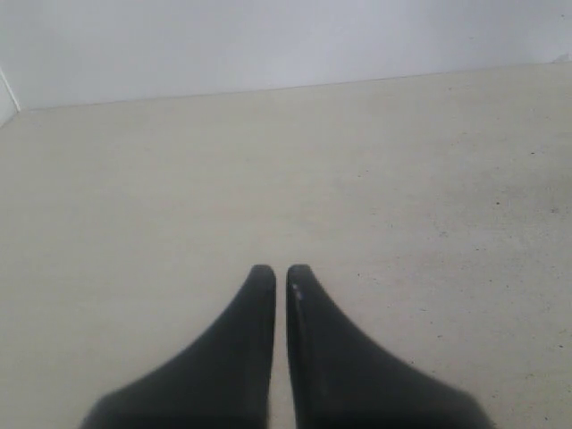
In this picture, how far from the camera is point x=458, y=36?
(a) 0.139 metres (b) 0.626 metres (c) 0.066 metres (d) 0.295 metres
(b) 0.626 metres
Work out whether point x=416, y=263 or point x=519, y=344 is the more distant one.
(a) point x=519, y=344 (b) point x=416, y=263
(b) point x=416, y=263
depth of point x=363, y=54
(a) 1.307 metres (b) 5.347 metres (c) 2.643 metres (d) 0.646 metres
(d) 0.646 metres
How far does the camera sit from point x=206, y=61?
(a) 1.171 metres (b) 0.656 metres (c) 2.092 metres
(b) 0.656 metres
Work out how far point x=29, y=227 is from the camera's viewpoint.
(a) 0.228 metres (b) 0.116 metres (c) 0.446 metres (d) 0.872 metres
(c) 0.446 metres
how far away is point x=451, y=35 from the camera in this shot
(a) 0.297 metres (b) 0.626 metres (c) 0.141 metres
(b) 0.626 metres
How far off is point x=519, y=344 from point x=451, y=35?
(a) 1.032 metres (b) 0.218 metres (c) 0.474 metres (d) 0.100 metres
(c) 0.474 metres
